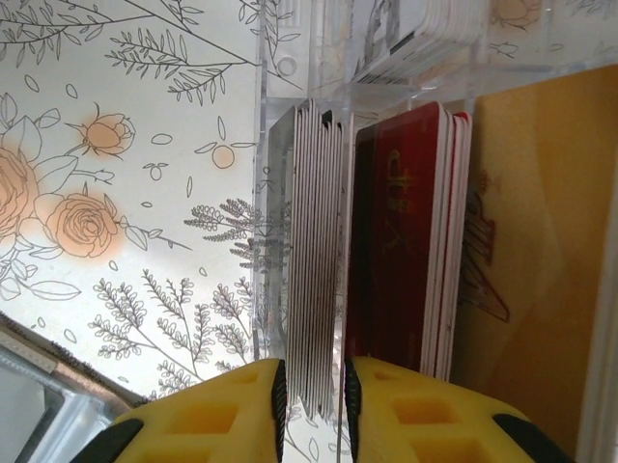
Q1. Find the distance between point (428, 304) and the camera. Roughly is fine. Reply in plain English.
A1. From the viewpoint of this photo, point (428, 304) is 3in away.

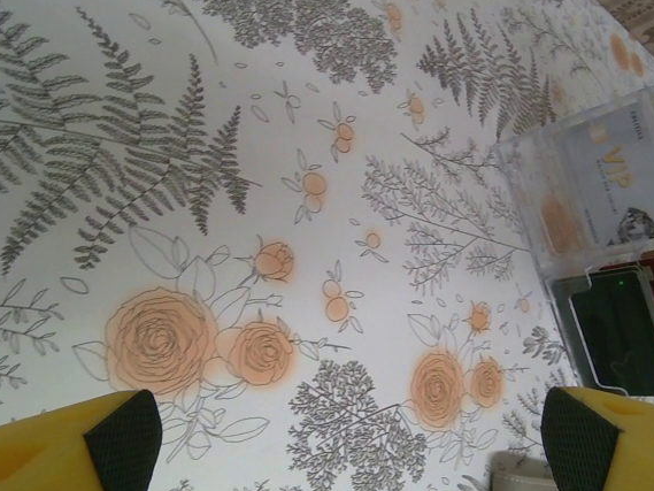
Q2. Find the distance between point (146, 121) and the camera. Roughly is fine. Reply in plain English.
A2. From the viewpoint of this photo, point (146, 121) is 7in away.

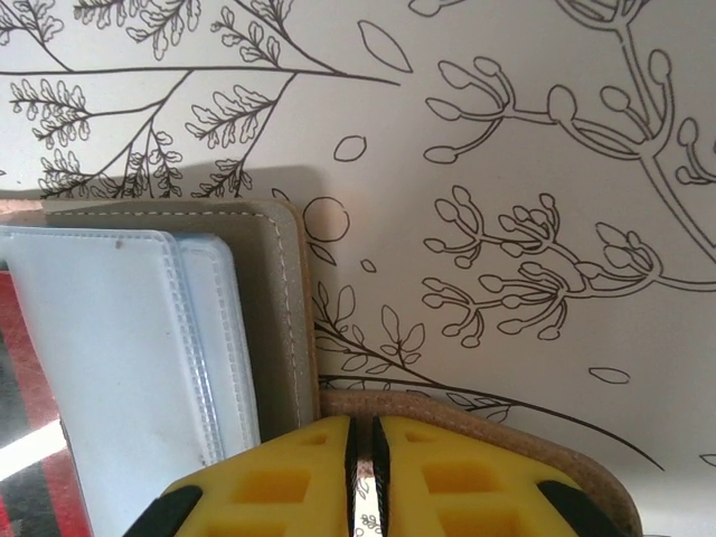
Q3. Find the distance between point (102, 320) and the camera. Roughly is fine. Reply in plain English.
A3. From the viewpoint of this photo, point (102, 320) is 4in away.

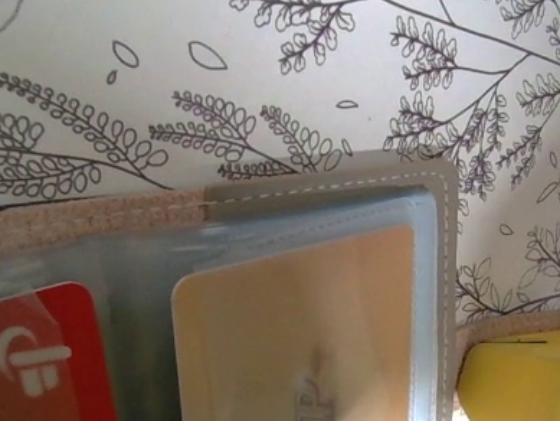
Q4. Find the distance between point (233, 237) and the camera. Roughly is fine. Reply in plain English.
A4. From the viewpoint of this photo, point (233, 237) is 4in away.

